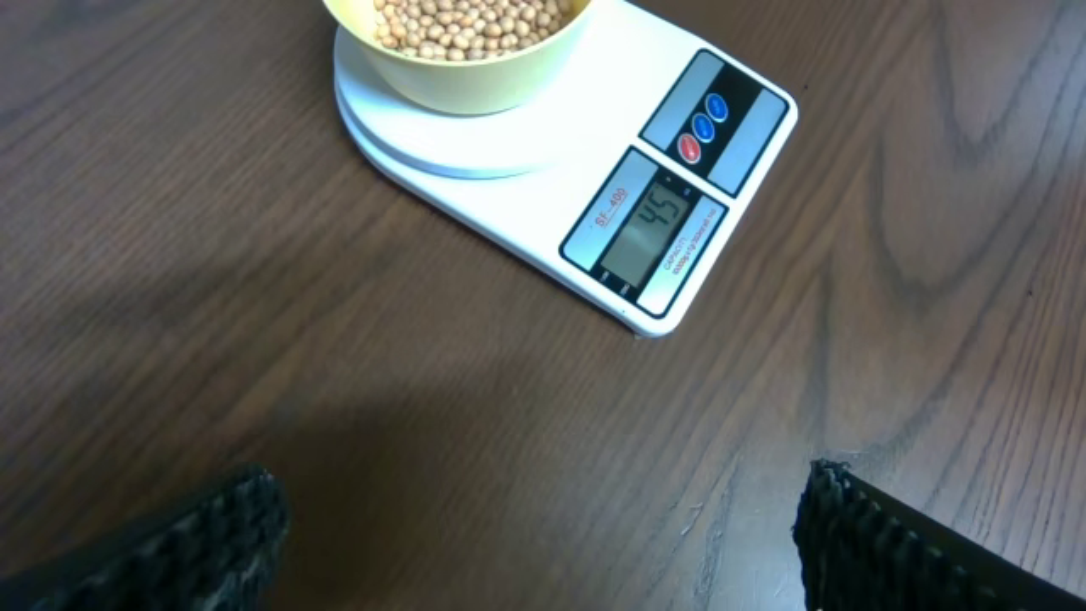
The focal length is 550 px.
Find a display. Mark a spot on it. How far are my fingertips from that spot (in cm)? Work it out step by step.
Where the fingertips would meet: pixel (540, 501), depth ≈ 9.5 cm
Display: pixel (642, 240), depth ≈ 24.8 cm
Forward = object depth - fingertip depth = 24.8 - 9.5 = 15.3 cm
Right of the fingertips ≈ 4.4 cm
Down from the fingertips ≈ -6.3 cm
Straight-line distance = sqrt(forward^2 + right^2 + down^2) = sqrt(15.3^2 + 4.4^2 + (-6.3)^2) = 17.1 cm
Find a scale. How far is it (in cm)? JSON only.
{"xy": [604, 177], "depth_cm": 25.4}
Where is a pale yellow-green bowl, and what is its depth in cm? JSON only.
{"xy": [462, 87], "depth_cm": 21.6}
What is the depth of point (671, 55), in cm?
28.0
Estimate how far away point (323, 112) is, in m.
0.29
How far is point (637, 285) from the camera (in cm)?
24.1
